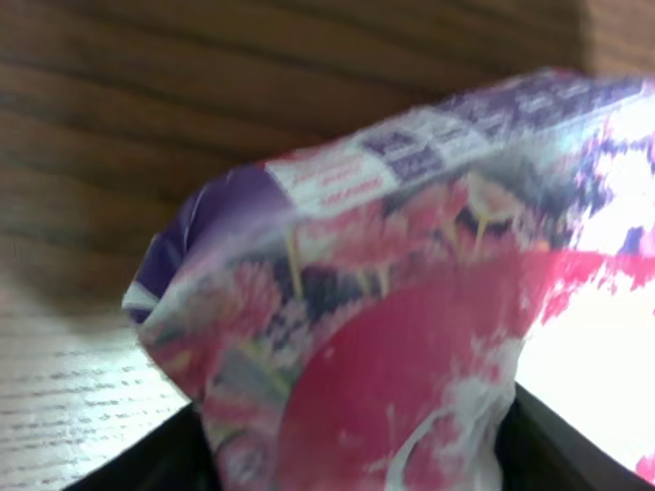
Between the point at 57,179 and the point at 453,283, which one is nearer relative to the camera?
the point at 453,283

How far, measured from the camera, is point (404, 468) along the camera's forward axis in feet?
0.240

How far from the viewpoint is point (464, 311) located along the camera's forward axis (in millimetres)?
75

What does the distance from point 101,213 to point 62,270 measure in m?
0.016

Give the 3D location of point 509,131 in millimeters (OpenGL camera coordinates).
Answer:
(39, 25, -93)

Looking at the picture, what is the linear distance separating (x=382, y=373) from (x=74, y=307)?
78mm

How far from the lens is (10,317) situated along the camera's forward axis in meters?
0.105

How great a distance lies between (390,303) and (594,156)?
2.53 inches

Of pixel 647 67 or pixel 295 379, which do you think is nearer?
pixel 295 379

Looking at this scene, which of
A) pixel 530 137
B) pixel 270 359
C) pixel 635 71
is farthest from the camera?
pixel 635 71

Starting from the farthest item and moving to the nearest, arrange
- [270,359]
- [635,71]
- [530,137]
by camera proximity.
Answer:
[635,71] > [530,137] > [270,359]

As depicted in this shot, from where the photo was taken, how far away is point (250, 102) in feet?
0.359

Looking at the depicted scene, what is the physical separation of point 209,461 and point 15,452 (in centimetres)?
6.6

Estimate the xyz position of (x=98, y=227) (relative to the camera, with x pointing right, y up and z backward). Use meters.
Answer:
(-0.052, 0.004, -0.106)

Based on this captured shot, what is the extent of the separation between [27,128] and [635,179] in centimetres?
13.9

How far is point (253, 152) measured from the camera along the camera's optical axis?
11.3 cm

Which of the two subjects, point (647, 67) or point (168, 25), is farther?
point (647, 67)

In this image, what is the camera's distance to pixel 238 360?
0.232 ft

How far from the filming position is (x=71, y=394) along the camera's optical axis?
0.114 metres

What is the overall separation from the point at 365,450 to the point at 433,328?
23mm

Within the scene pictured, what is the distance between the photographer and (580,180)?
94 millimetres

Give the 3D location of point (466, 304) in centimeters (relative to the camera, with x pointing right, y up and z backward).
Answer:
(2.4, -1.0, -7.5)

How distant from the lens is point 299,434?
7.1 centimetres

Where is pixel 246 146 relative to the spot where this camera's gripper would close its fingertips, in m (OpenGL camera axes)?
(-0.027, 0.058, -0.017)

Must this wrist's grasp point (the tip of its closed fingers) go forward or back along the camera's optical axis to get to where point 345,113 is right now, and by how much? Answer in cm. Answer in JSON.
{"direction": "forward", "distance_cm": 2.2}

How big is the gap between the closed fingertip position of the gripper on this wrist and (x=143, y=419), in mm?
63

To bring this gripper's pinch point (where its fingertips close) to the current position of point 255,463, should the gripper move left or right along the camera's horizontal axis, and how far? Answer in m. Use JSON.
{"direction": "left", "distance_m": 0.019}
